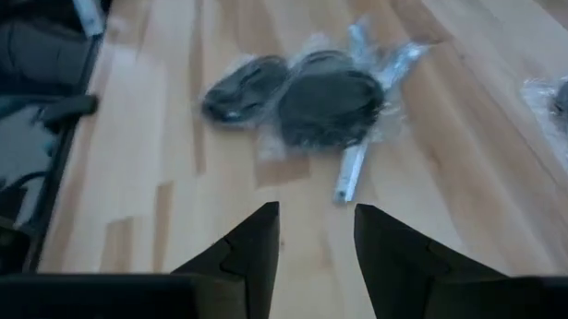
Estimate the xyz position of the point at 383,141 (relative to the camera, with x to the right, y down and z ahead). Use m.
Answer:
(0.083, -0.015, 0.247)

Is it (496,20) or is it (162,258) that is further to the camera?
(496,20)

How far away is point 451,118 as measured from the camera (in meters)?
0.247

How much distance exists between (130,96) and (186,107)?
7.5 cm

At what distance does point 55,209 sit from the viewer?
26.9 centimetres

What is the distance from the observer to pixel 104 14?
443 millimetres

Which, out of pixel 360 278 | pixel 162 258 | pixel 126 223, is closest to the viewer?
pixel 360 278

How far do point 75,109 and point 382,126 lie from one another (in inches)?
12.54

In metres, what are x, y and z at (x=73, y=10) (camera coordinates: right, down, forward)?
(-0.325, -0.230, 0.466)

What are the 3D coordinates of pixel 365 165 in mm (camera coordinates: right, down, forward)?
(65, 5, 238)

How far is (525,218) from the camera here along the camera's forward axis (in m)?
0.196

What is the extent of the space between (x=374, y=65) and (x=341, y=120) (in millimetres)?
84

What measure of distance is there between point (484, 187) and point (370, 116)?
9.6 cm

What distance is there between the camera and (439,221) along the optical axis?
0.205 metres

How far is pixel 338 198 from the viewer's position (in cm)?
22.2

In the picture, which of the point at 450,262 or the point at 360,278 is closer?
the point at 450,262

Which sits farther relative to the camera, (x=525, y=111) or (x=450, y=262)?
(x=525, y=111)

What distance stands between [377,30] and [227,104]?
7.14 inches

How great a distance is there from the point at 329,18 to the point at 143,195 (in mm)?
274

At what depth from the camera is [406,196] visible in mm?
219

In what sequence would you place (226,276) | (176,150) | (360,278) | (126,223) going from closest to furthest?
(226,276)
(360,278)
(126,223)
(176,150)

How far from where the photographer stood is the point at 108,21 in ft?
1.410

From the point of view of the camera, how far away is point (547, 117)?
23.1 cm
